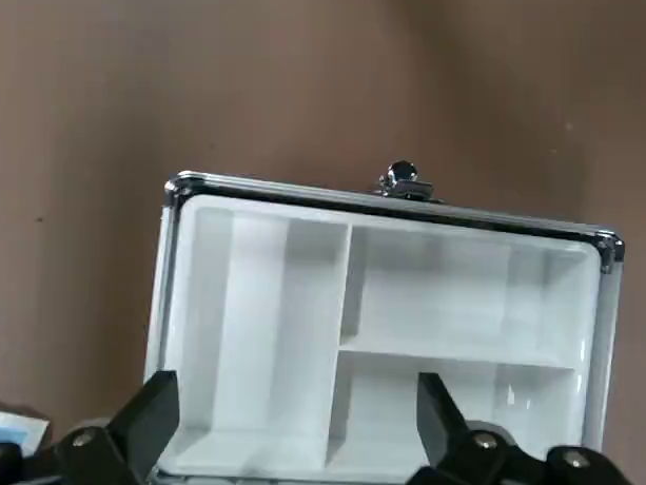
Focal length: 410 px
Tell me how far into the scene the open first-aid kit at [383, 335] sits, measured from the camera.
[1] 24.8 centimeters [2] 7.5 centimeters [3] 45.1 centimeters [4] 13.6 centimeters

[1] 24.8 centimeters

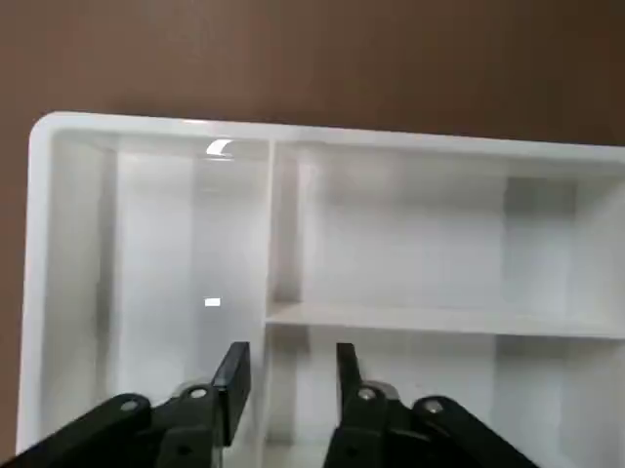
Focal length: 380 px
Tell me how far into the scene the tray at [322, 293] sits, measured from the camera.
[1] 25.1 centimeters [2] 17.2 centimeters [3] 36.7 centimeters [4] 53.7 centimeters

[2] 17.2 centimeters

